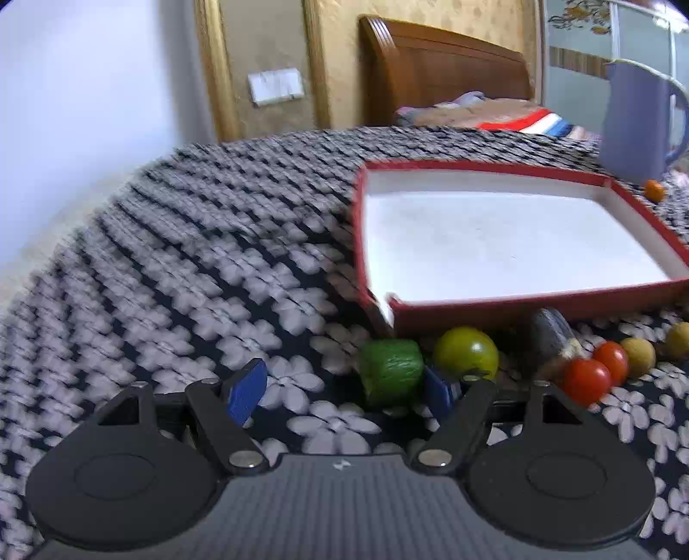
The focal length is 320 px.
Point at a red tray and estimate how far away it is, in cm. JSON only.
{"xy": [538, 302], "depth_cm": 14.7}
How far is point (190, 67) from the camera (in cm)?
70.2
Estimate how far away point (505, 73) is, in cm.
157.0
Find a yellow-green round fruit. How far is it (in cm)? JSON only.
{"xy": [467, 353], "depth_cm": 13.2}
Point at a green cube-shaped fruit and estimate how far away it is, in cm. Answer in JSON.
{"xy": [390, 375], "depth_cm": 13.4}
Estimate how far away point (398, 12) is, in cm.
100.0
